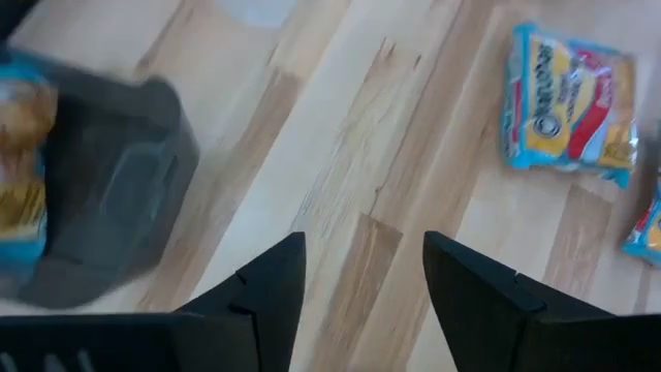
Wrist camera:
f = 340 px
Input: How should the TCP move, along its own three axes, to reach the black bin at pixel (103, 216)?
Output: left: 18.7 centimetres, then down: 5.1 centimetres, then forward: 13.5 centimetres
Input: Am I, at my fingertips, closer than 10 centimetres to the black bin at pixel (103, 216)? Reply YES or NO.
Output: NO
